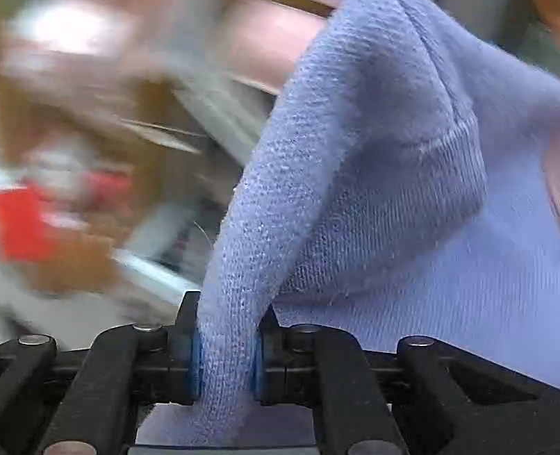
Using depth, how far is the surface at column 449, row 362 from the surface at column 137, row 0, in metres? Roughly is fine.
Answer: 0.45 m
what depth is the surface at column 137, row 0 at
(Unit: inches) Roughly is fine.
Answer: 17 in
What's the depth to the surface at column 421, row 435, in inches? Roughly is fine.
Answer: 3 in
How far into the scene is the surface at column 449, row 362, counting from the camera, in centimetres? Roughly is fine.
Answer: 9 cm
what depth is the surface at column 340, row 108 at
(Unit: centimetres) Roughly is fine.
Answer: 11 cm
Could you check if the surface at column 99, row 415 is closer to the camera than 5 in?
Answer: yes
